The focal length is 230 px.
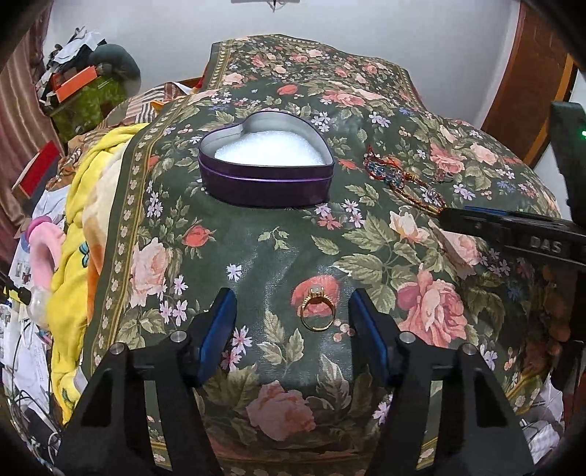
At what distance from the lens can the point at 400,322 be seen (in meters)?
0.113

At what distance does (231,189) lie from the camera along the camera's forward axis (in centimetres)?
14.4

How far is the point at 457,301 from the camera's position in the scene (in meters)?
0.121

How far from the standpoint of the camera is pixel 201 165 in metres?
0.143

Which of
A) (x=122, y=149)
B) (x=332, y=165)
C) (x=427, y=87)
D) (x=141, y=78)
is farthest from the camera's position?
(x=427, y=87)

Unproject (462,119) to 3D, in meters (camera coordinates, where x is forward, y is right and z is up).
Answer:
(1.509, 1.639, 1.131)

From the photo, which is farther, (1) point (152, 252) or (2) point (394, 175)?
(2) point (394, 175)

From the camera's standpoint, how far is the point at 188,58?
100.6 centimetres

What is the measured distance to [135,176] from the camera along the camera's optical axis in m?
0.196

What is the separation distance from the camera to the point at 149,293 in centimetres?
13.6

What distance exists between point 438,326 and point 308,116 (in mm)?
240

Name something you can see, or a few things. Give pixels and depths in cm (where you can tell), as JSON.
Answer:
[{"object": "flowery cloth", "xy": [257, 242], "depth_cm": 13.7}, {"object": "gold ring", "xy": [317, 310]}, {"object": "purple heart-shaped tin", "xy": [266, 164]}, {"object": "yellow blanket", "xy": [79, 234]}]

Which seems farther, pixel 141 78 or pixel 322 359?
pixel 141 78

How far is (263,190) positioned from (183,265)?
0.073 m

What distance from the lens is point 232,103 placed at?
0.254m

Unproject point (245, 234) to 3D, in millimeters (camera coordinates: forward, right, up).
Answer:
(141, -31, 1)

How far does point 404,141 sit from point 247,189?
0.680 feet

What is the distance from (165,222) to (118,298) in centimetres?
8.0
